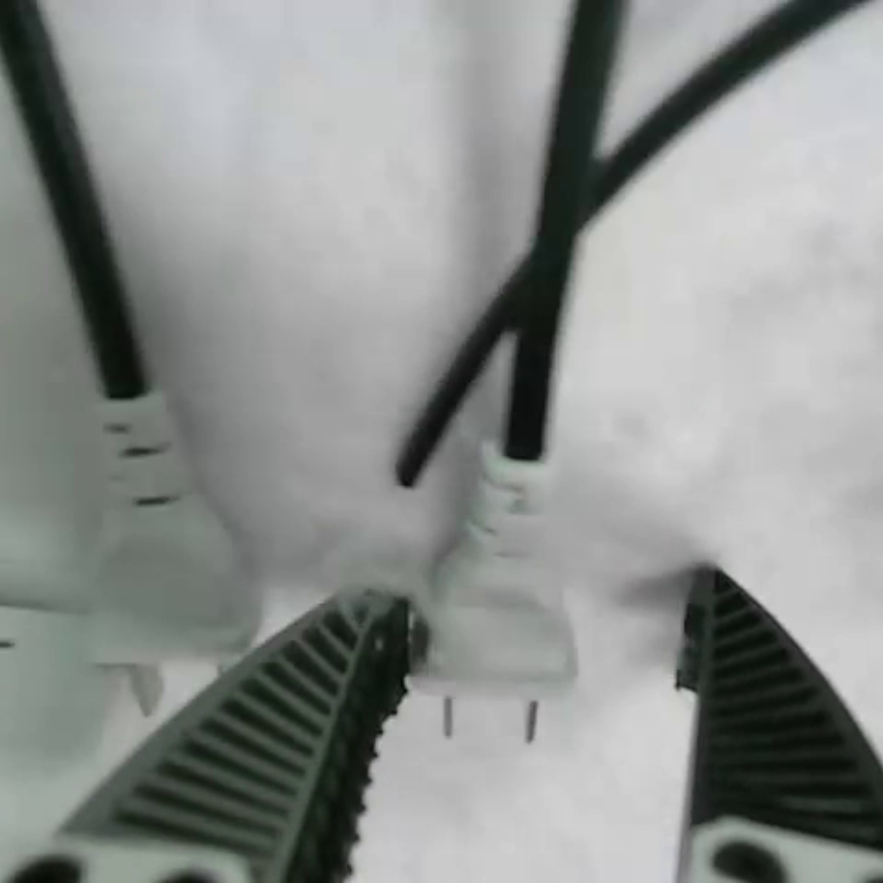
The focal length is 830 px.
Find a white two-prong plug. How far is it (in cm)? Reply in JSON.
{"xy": [495, 624], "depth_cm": 11.6}
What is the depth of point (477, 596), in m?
0.116
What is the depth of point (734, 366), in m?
0.097
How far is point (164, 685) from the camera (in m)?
0.137
